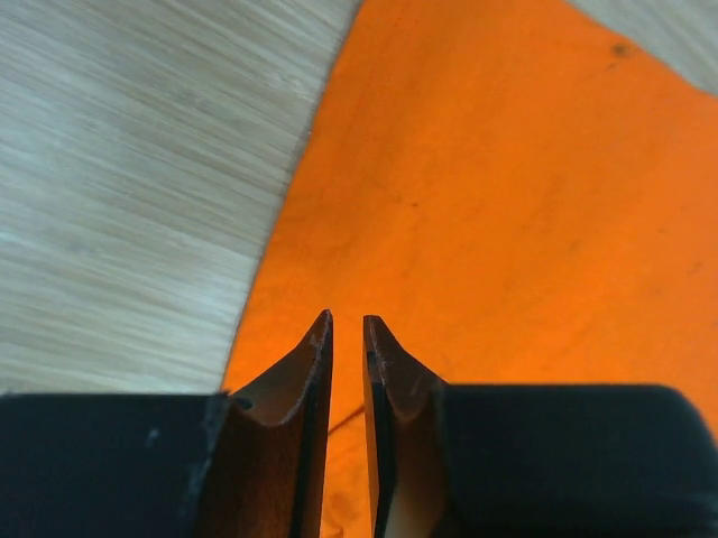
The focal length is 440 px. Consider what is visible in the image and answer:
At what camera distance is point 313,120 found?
16.8 centimetres

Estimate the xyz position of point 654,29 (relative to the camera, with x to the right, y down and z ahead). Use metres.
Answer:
(0.128, -0.105, 0.189)

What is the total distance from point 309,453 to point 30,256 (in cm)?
14.9

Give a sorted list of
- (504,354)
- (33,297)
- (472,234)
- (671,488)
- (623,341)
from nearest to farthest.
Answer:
(671,488) < (33,297) < (472,234) < (504,354) < (623,341)

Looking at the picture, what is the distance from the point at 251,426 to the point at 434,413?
17 millimetres

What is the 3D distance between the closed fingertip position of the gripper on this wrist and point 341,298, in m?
0.05

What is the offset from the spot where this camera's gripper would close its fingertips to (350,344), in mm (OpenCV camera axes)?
(-1, 17, 64)

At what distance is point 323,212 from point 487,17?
0.10 metres

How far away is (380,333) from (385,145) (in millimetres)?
87

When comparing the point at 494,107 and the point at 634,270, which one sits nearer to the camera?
the point at 494,107

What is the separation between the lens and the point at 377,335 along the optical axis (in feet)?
0.40

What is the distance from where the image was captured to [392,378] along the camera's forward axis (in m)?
0.09

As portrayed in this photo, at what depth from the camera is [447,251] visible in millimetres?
206

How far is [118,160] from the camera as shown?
0.16 metres

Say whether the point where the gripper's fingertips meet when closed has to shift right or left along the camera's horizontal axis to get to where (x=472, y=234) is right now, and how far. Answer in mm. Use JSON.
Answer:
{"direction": "right", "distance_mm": 56}

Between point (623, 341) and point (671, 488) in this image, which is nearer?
point (671, 488)

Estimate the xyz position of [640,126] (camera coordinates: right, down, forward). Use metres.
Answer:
(0.132, -0.069, 0.206)

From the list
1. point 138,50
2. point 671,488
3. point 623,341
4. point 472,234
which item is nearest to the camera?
point 671,488

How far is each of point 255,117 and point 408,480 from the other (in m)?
0.14

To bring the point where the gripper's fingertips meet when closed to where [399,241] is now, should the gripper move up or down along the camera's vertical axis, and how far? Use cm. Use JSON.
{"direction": "up", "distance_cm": 3.2}

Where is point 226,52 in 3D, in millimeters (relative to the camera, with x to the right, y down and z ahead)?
(-47, -76, 152)

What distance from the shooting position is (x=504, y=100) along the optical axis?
7.26 inches

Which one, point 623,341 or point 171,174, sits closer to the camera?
point 171,174

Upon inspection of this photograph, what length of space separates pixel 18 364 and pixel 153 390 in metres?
0.05

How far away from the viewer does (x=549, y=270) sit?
0.23m

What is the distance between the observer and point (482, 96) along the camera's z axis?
0.18m

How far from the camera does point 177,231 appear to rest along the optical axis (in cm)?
17.2
